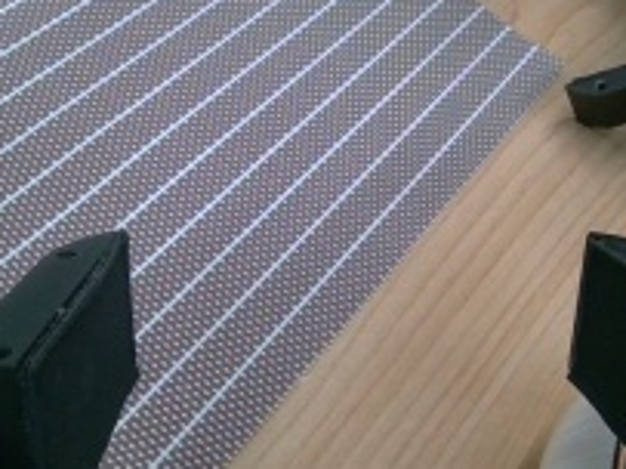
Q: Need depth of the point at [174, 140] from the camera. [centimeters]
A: I'd estimate 19.6 cm.
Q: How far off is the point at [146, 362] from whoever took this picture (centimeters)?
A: Its depth is about 16.8 cm.
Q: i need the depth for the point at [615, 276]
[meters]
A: The camera is 0.091 m from the point at [615, 276].
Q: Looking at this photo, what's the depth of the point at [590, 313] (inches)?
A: Roughly 3.8 in from the viewpoint.
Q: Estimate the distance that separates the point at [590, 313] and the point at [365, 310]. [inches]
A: approx 3.8 in
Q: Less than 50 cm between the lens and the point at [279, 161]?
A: yes
